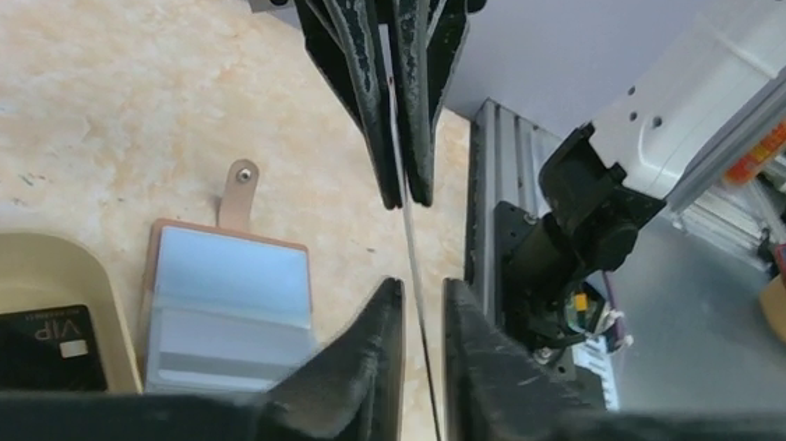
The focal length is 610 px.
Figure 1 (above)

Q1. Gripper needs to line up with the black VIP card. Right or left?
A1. left

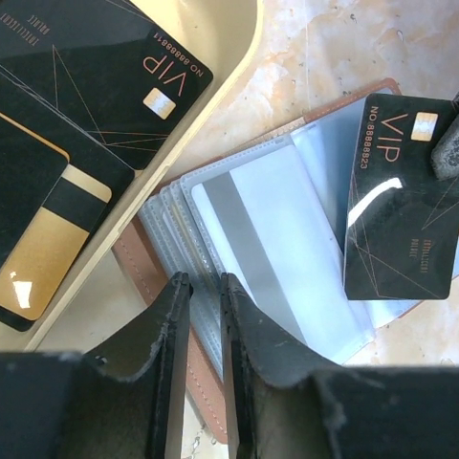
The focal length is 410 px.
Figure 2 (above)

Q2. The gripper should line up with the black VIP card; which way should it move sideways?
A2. right

